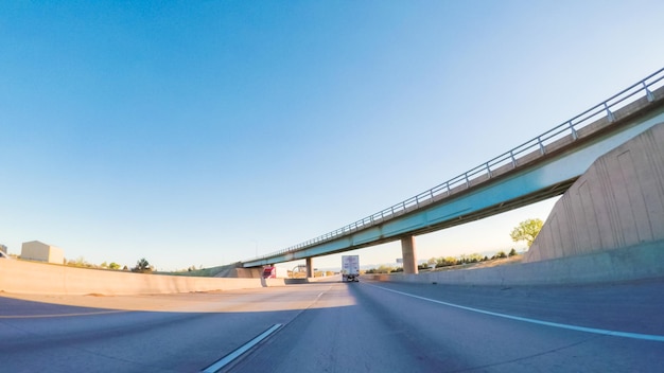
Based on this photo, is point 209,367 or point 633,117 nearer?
point 209,367

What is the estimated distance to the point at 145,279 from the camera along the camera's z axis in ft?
62.5

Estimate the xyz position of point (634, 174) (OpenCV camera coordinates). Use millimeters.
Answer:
(11917, -480, 13195)

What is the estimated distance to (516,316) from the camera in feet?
24.9

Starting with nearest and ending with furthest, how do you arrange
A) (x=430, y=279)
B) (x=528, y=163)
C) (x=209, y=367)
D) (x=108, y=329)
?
(x=209, y=367)
(x=108, y=329)
(x=528, y=163)
(x=430, y=279)

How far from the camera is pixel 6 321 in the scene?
6.79 metres

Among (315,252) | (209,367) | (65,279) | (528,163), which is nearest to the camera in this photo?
(209,367)

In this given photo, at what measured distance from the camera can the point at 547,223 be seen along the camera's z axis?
64.1ft

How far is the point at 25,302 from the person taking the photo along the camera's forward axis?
10.0 m

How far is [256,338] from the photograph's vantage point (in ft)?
20.2

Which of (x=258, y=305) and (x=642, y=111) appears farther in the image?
(x=642, y=111)

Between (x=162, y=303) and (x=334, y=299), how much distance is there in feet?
26.0

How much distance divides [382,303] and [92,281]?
41.8ft

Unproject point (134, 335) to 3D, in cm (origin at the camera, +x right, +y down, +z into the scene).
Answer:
(-370, 279, 627)

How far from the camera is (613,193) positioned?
46.2 feet

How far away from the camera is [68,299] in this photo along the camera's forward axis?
1227 cm

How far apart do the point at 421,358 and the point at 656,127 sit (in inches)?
575

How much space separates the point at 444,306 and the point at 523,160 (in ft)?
54.8

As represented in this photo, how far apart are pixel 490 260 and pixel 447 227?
37.0 metres

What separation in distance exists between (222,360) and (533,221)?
296 ft

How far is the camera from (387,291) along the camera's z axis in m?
22.9

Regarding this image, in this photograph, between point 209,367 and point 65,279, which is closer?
point 209,367

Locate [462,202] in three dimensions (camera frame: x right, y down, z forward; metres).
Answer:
(11.99, 1.51, 30.70)
